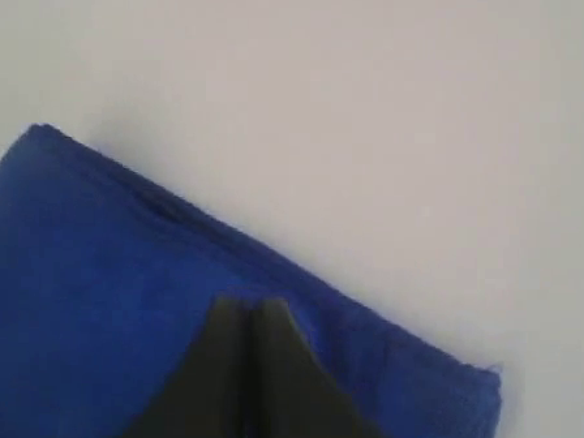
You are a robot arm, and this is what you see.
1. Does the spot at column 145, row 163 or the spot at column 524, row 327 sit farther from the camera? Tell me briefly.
The spot at column 145, row 163.
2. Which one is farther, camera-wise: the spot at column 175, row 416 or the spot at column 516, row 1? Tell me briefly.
The spot at column 516, row 1 lies farther out.
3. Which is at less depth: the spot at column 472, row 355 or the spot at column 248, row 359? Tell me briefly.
the spot at column 248, row 359
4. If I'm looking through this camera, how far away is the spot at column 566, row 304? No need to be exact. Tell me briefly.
Its depth is about 179 millimeters.
